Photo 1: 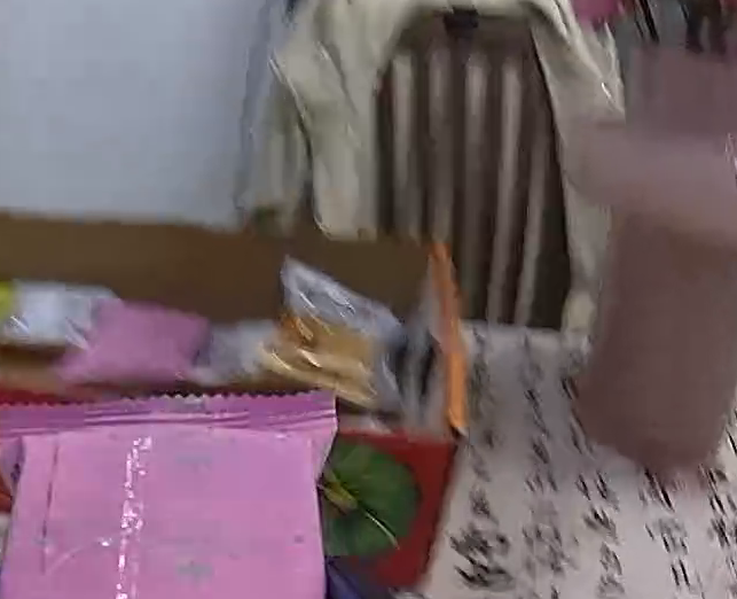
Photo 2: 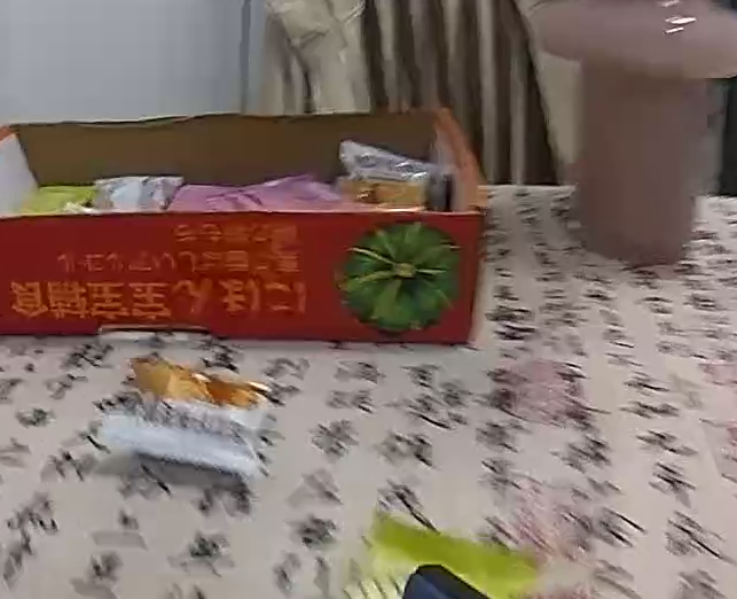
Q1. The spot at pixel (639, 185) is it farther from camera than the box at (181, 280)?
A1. Yes.

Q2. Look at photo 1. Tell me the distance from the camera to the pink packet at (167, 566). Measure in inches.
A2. 4.7 inches.

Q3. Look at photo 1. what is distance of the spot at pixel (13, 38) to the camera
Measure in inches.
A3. 64.8 inches.

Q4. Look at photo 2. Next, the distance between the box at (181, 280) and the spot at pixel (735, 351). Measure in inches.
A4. 11.4 inches.

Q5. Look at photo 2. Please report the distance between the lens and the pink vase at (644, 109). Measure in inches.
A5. 19.3 inches.

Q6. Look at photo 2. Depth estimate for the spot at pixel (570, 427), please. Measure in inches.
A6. 13.9 inches.

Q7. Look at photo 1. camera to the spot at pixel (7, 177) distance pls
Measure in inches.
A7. 66.7 inches.

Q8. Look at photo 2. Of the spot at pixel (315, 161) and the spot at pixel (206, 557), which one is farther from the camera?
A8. The spot at pixel (315, 161).

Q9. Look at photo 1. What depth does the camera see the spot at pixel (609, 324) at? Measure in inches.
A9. 16.8 inches.

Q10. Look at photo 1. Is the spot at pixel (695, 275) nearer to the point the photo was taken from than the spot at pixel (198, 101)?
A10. Yes.

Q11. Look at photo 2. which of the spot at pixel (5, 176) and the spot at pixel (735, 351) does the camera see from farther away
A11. The spot at pixel (5, 176).

